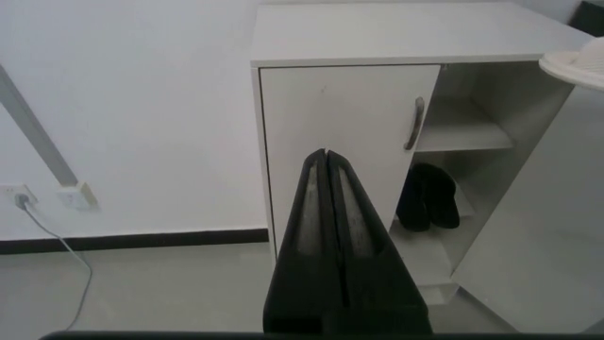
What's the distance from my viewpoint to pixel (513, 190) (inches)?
24.5 inches

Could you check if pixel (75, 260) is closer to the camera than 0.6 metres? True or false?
false

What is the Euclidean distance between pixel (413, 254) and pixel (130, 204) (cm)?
88.0 centimetres

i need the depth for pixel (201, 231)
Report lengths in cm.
106.1 centimetres

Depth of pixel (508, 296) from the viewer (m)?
0.747 metres

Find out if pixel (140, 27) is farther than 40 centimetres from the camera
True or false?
true

